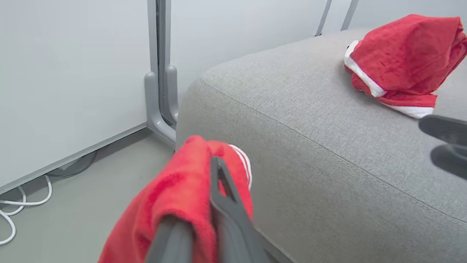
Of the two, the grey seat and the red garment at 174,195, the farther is the grey seat.
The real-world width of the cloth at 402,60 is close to 0.132 m.
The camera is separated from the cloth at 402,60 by 0.359 m.
